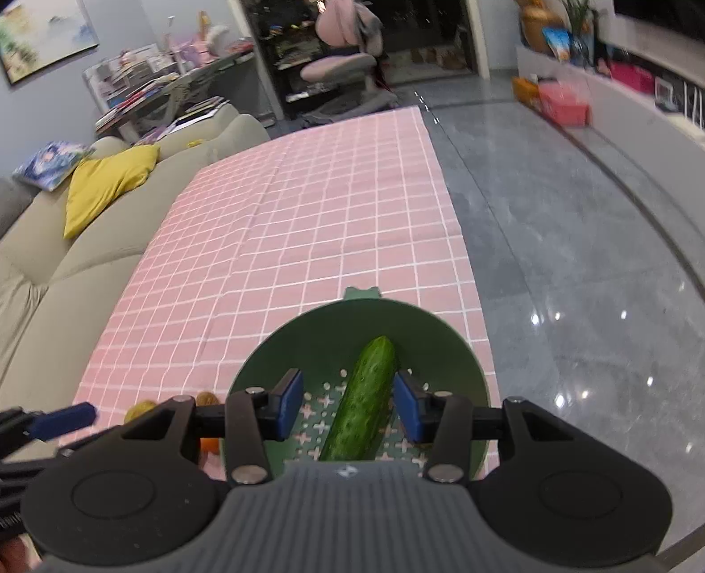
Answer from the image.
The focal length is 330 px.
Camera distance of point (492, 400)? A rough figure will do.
0.27 metres

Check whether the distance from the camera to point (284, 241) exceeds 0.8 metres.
no

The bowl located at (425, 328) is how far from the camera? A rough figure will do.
0.25 metres

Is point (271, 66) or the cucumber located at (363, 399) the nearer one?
the cucumber located at (363, 399)

